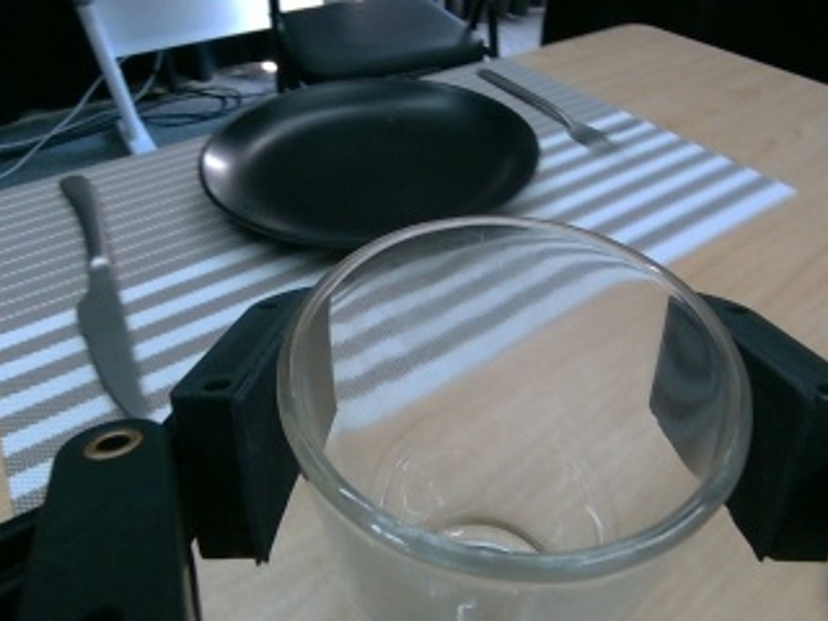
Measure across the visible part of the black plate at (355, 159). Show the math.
Real size ≈ 20.5 cm
Edges: (212, 200), (517, 116)
Size in pixels = √((517 − 212)² + (200 − 116)²) = 316 px
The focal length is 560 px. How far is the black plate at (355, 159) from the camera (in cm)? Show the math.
Depth = focal length × real size / size in pixels = 560 × 20.5 / 316 = 36.3 cm
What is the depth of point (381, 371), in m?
0.117
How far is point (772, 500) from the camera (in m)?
0.077
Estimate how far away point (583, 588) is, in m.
0.061
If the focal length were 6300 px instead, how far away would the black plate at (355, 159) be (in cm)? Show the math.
Depth = focal length × real size / size in pixels = 6300 × 20.5 / 316 = 408.7 cm
